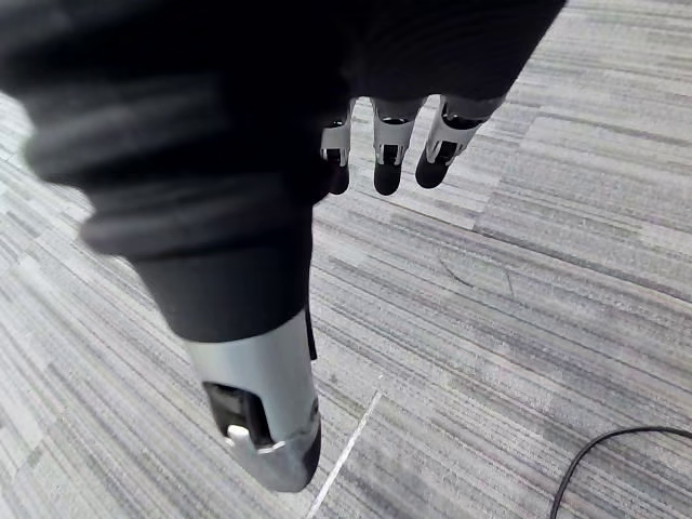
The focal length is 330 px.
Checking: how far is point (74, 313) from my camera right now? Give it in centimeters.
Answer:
Looks like 71.4 centimeters.
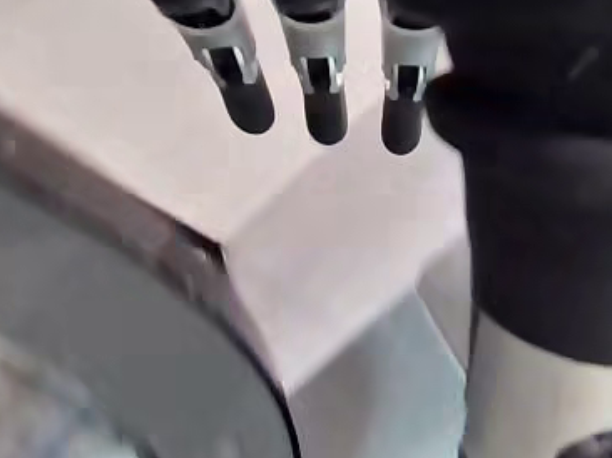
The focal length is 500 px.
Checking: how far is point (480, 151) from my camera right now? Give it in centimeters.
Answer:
Looks like 6.0 centimeters.
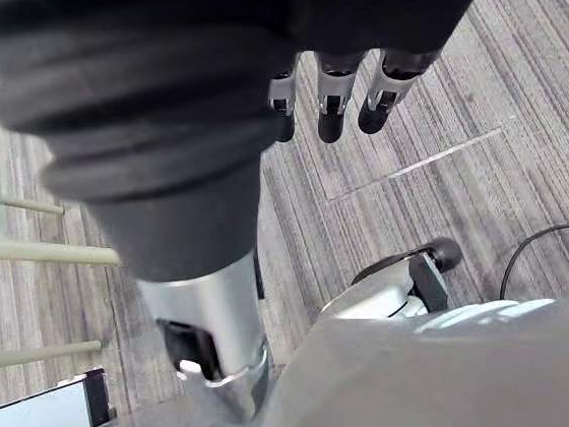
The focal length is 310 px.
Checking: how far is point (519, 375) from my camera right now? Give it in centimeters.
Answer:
Looks like 8.1 centimeters.
